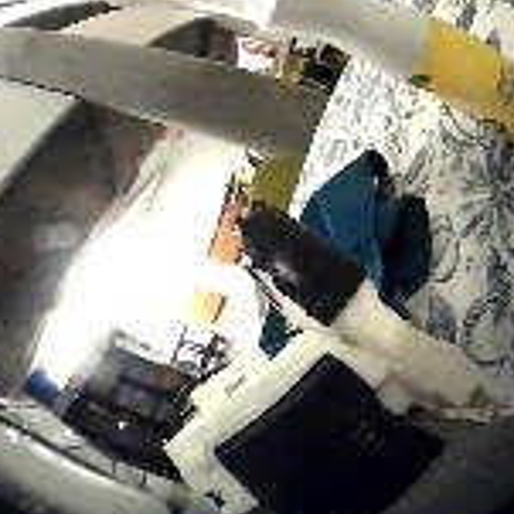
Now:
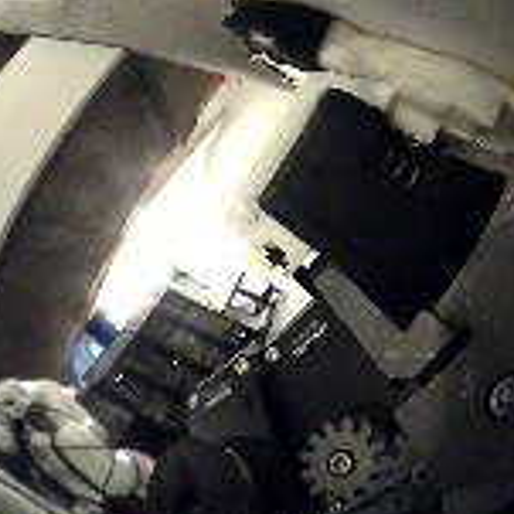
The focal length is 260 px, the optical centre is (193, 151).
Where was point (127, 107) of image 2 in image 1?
[74, 155]
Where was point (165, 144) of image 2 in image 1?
[107, 196]
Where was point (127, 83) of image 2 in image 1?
[77, 131]
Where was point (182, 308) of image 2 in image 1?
[126, 363]
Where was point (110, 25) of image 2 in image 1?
[68, 73]
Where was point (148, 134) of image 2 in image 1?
[91, 184]
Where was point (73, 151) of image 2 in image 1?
[21, 192]
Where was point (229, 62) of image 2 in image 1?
[176, 116]
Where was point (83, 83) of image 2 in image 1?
[37, 126]
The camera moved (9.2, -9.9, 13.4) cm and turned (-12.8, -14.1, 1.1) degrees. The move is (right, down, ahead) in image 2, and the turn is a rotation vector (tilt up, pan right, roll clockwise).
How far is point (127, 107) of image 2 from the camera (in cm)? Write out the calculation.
Match in image 1: (74, 155)
Lens distortion: too large to triangulate
Depth by eye: about 231.7 cm
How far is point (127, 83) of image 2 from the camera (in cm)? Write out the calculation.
Match in image 1: (77, 131)
Lens distortion: too large to triangulate
Depth by eye: about 219.7 cm
